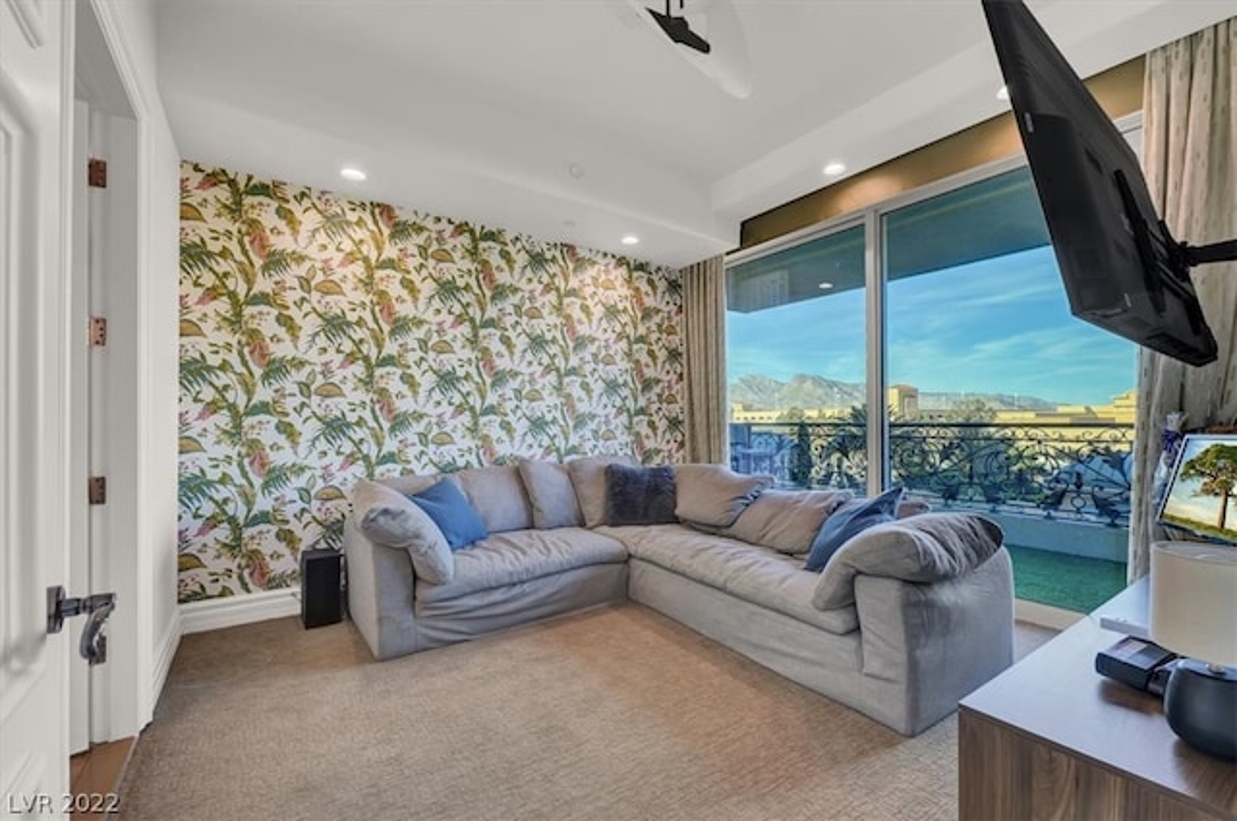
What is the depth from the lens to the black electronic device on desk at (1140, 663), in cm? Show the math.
Edges: (1096, 654), (1167, 680)
True size across the line of sight ≈ 15.5 cm
Size in the image = √((1167 - 1096)² + (680 - 654)²) = 76 px
Focal length ≈ 540 px
Depth = focal length · true size / size in the image = 540 · 15.5 / 76 = 110.1 cm
